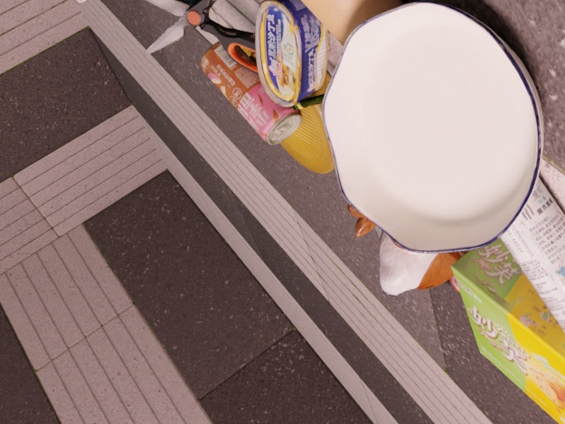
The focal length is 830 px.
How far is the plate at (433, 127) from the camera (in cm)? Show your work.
Edges: (433, 2), (433, 252)
True span ≈ 20.3 cm
Span in the image = 252 - 2 = 250 px
Distance = focal length * true span / span in the image = 830 * 20.3 / 250 = 67.4 cm
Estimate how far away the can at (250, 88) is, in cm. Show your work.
Edges: (202, 56), (291, 134)
True span ≈ 15.4 cm
Span in the image = sqrt((291 - 202)^2 + (134 - 56)^2) = 118 px
Distance = focal length * true span / span in the image = 830 * 15.4 / 118 = 108.3 cm
